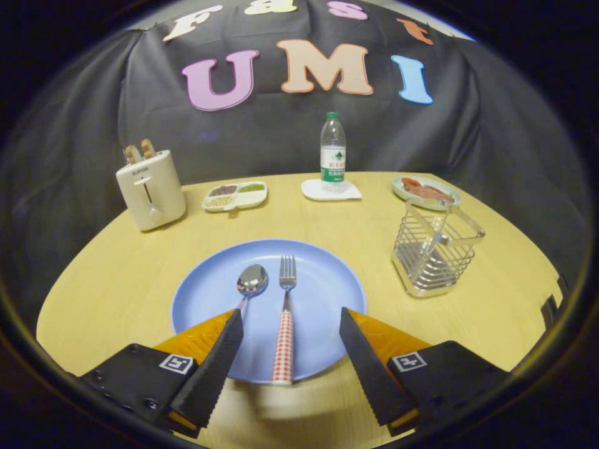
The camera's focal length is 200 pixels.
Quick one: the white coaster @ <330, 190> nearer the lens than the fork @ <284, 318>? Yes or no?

No.

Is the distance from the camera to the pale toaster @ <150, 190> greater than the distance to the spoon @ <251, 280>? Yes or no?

Yes.

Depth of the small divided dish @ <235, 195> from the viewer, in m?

0.479

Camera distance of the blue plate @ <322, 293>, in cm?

21.9

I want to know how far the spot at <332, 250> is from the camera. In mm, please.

304

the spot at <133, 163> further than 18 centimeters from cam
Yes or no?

Yes.

